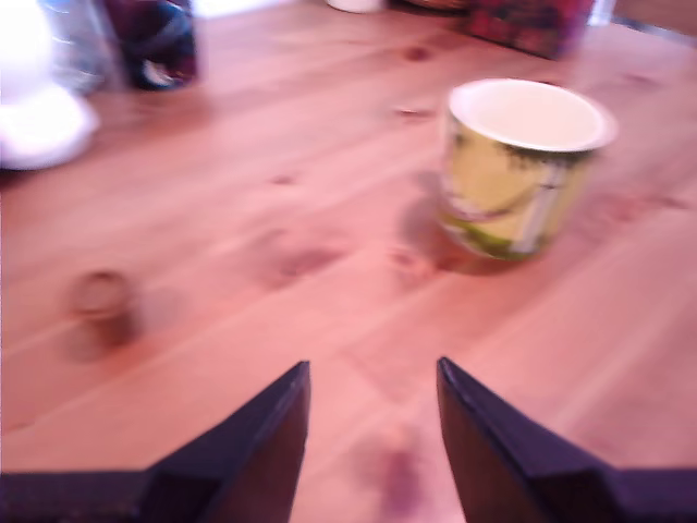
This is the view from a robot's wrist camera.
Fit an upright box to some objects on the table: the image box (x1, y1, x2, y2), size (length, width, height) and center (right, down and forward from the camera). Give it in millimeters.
1. small brown cylinder: [71, 270, 136, 346]; [26, 24, 32]; [-114, 26, 237] mm

